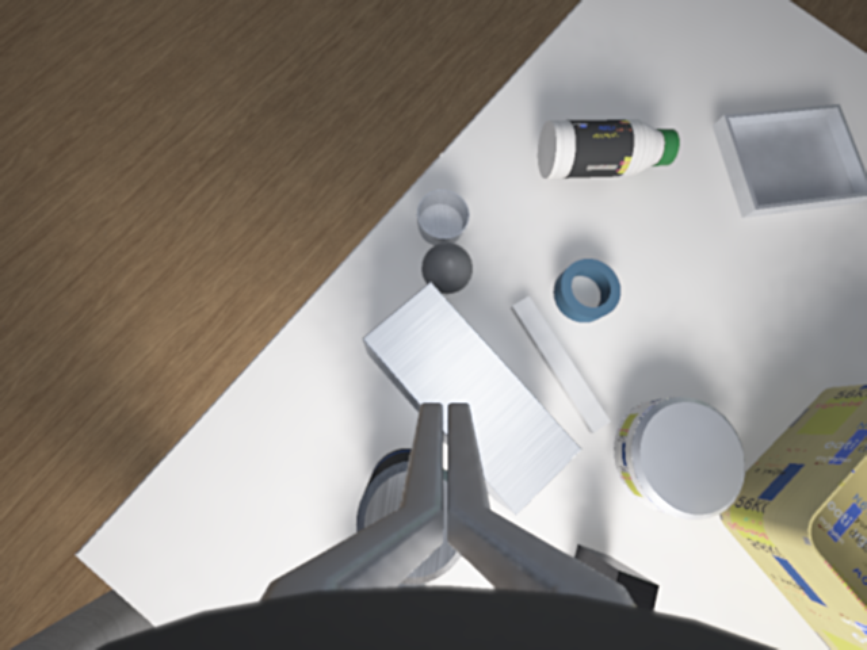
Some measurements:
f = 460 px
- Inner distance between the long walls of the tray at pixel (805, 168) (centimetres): 8.6
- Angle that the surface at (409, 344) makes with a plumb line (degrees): 90
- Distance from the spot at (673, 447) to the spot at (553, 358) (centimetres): 10.3
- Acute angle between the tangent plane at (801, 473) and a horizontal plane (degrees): 90
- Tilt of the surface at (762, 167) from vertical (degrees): 90
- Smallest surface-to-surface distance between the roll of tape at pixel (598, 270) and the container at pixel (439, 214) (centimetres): 8.5
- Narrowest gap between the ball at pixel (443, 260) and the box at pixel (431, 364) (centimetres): 1.1
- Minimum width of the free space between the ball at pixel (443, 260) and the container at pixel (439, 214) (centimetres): 0.4
